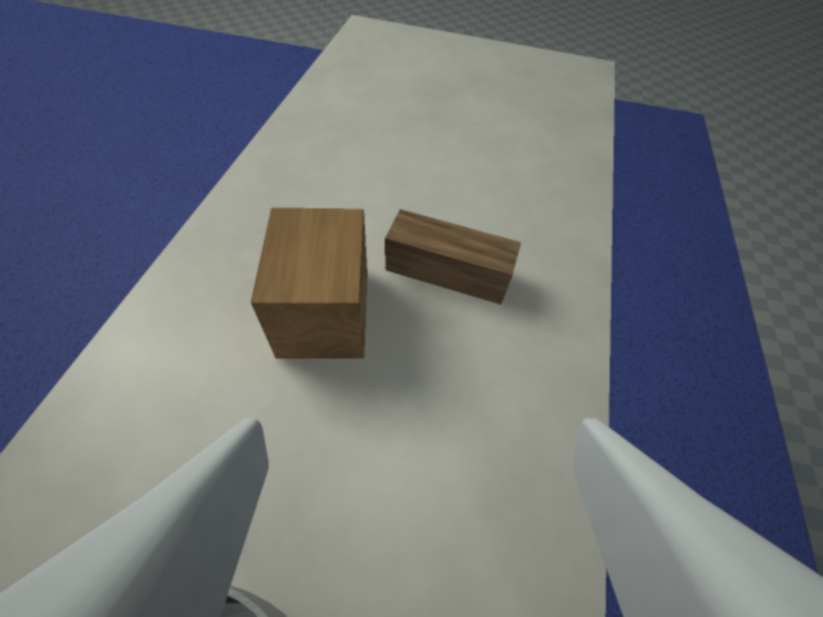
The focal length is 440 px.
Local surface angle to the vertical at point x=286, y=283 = 90°
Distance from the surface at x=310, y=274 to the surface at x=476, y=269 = 11.8 centimeters
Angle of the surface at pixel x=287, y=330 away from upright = 0°
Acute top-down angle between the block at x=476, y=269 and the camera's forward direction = 75°
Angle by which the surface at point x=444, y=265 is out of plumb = 0°
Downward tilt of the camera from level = 56°
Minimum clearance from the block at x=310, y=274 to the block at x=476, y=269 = 1.4 centimeters
